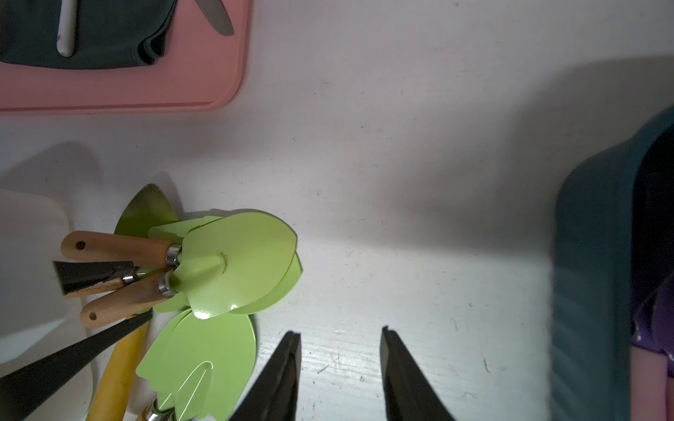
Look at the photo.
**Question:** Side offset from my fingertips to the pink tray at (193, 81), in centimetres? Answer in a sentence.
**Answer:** Taken left-right from the claw, the pink tray at (193, 81) is located 14.3 cm left.

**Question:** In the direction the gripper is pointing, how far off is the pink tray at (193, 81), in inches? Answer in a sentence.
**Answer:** Measured along the approach axis, the fingertips are short of the pink tray at (193, 81) by 7.6 in.

